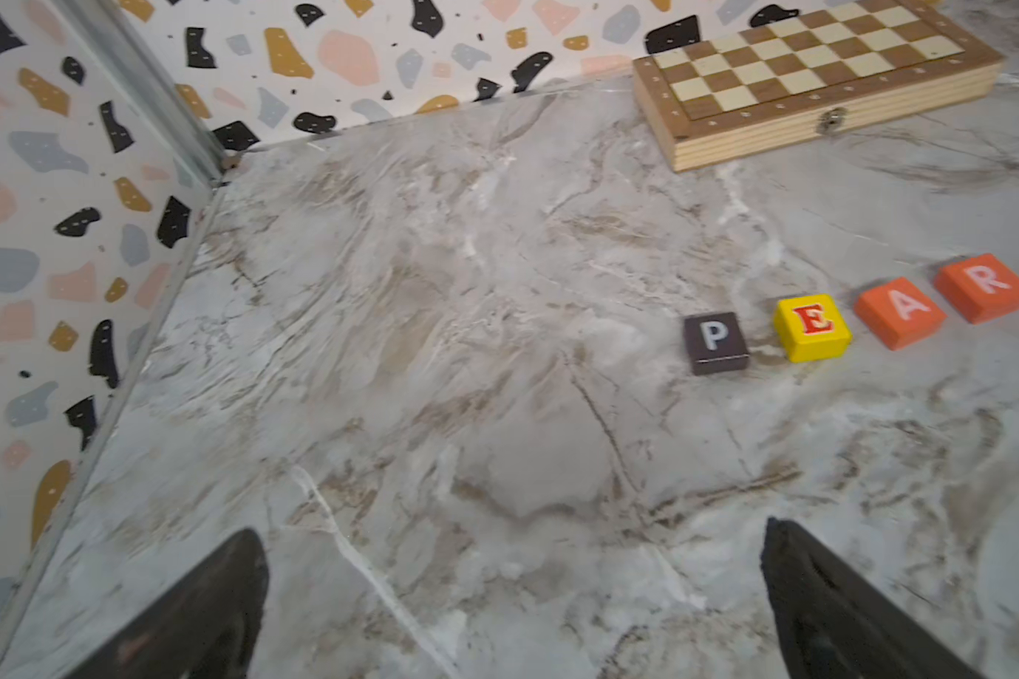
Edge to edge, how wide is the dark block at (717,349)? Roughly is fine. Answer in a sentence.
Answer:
The width of the dark block at (717,349) is 3 centimetres.
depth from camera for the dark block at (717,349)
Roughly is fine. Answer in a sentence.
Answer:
The camera is separated from the dark block at (717,349) by 28 centimetres.
